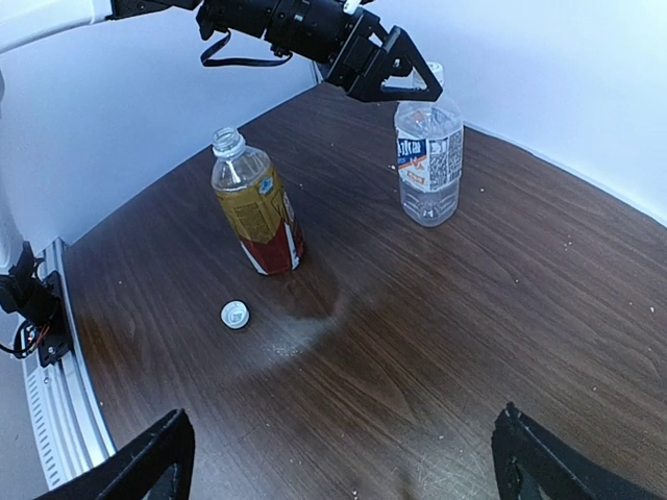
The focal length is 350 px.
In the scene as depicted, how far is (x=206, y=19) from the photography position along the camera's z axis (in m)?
0.221

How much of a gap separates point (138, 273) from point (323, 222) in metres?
0.287

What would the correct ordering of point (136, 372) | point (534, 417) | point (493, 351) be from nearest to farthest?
1. point (534, 417)
2. point (493, 351)
3. point (136, 372)

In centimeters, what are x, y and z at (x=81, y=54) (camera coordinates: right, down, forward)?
(-45.2, -34.0, 44.2)

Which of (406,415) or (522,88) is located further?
(522,88)

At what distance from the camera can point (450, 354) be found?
0.323 metres

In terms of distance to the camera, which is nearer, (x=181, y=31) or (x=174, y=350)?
(x=174, y=350)

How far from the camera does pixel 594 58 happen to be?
1.130 feet

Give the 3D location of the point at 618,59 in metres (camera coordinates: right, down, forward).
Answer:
(0.369, -0.248, 0.317)

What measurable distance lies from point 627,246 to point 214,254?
560 mm

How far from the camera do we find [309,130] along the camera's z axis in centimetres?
63.5

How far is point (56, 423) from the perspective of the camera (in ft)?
1.039

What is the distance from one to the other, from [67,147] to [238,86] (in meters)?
0.378

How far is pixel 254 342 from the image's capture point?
36.7 centimetres

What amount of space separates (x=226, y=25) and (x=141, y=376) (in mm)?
379

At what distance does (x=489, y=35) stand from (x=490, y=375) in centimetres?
48.5

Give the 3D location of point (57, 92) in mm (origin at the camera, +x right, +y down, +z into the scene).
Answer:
(-499, -277, 447)

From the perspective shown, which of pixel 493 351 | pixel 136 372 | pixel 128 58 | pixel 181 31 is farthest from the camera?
pixel 181 31

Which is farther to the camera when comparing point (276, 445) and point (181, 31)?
point (181, 31)

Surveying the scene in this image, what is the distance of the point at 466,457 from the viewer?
25.5 cm

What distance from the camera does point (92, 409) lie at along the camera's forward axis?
1.081ft

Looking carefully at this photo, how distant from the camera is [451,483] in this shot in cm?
24.3

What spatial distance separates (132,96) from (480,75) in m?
0.631
